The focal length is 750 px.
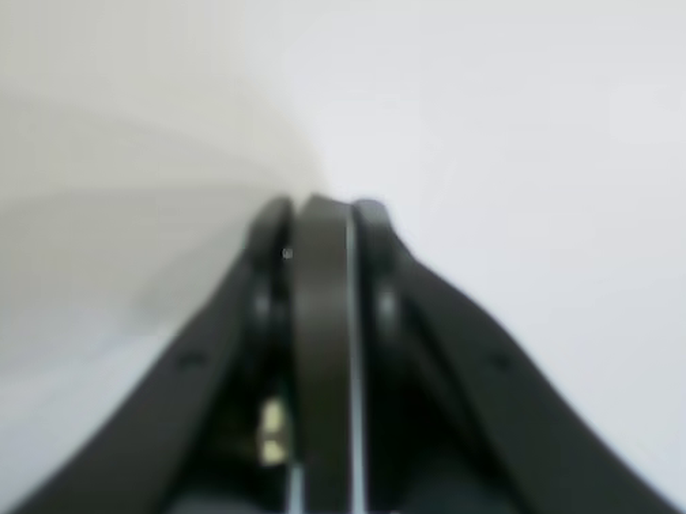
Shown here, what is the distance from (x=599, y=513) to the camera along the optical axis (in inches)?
2.40

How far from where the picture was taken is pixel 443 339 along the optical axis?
84mm

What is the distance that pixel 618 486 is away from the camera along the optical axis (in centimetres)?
6.4

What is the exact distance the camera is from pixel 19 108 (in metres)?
0.112

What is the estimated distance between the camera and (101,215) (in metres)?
0.123

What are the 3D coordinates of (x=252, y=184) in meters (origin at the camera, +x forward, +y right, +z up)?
(0.131, -0.016, 0.012)

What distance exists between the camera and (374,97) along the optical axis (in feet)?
0.438

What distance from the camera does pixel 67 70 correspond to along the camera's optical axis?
11.2cm

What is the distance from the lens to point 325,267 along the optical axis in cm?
9.6

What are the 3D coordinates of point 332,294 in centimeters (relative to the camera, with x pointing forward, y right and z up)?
(9.5, -0.1, -0.5)

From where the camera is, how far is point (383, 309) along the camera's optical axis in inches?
3.66

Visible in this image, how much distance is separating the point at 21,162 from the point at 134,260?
24 mm

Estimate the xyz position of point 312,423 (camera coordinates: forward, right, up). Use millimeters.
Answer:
(93, -4, -21)
